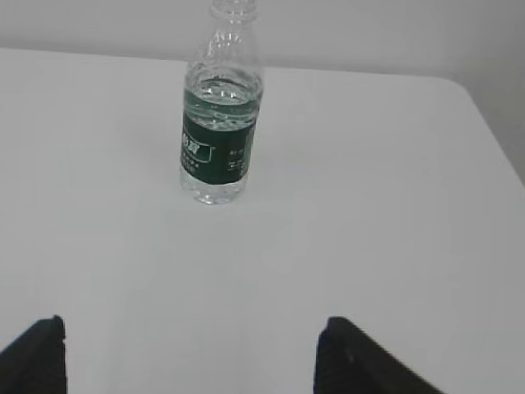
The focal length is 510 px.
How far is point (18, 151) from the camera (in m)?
0.47
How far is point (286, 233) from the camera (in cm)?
42.4
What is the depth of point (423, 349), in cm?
35.5
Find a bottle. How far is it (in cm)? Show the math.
Position in the image: (225, 74)
Opposite edges: (184, 97), (260, 101)
Span in the image = √((260 - 184)² + (101 - 97)²) = 76 px
True span ≈ 5.8 cm
Depth = focal length × true span / span in the image = 510 × 5.8 / 76 = 38.9 cm
